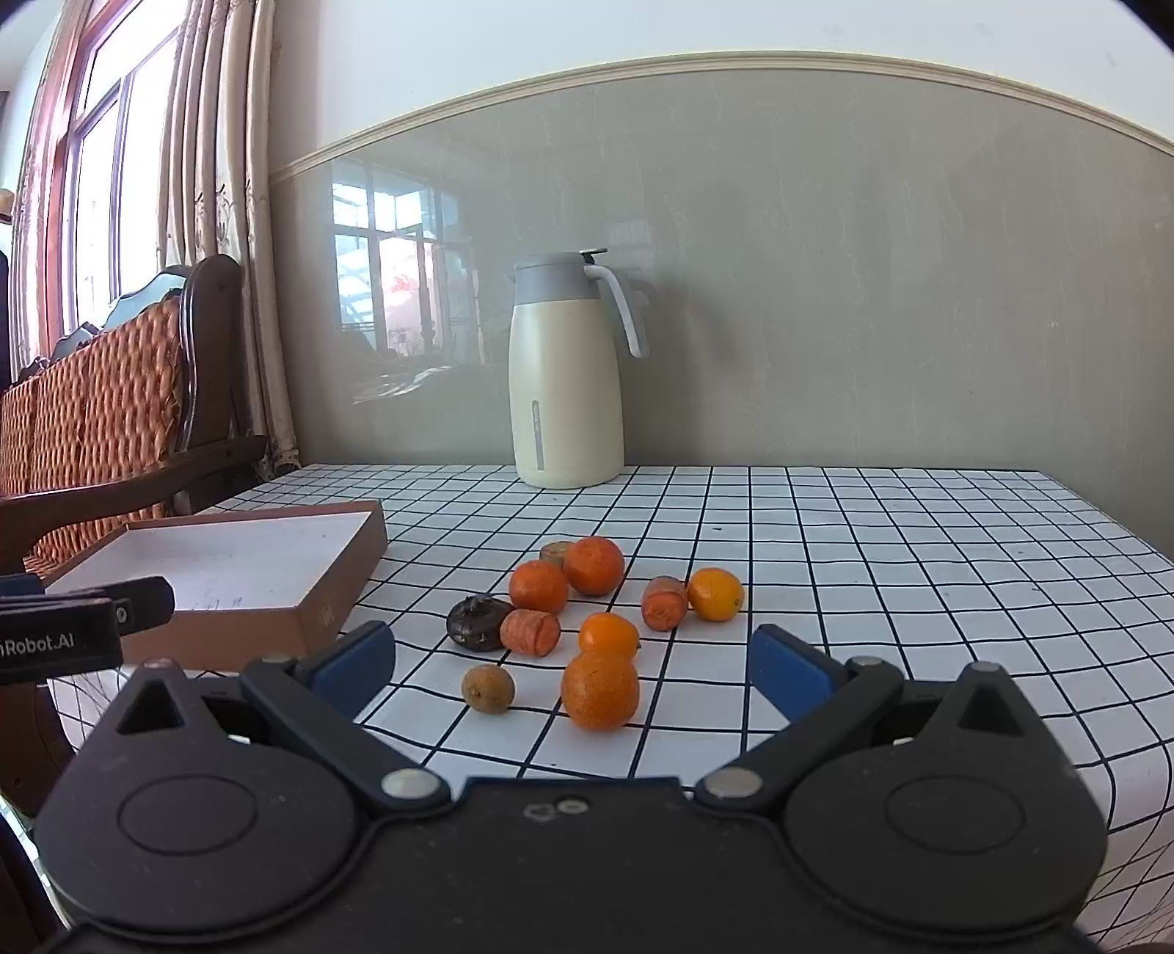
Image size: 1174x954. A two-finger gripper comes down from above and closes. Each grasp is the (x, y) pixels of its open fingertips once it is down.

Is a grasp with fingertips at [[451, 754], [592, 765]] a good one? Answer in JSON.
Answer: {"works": false, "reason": "misses"}

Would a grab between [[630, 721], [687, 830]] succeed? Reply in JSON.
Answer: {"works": false, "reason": "finger_hits_object"}

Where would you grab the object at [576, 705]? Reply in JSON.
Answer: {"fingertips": [[529, 711], [672, 694]]}

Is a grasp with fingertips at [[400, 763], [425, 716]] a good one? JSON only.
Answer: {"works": false, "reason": "misses"}

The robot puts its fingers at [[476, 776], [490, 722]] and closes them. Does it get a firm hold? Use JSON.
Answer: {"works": false, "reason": "misses"}

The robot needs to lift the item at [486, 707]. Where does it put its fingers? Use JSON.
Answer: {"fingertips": [[443, 696], [538, 703]]}

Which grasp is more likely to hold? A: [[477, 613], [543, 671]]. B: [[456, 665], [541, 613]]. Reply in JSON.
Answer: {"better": "A", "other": "blocked"}

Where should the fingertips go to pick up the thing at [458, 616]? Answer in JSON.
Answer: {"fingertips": [[439, 632], [574, 643]]}

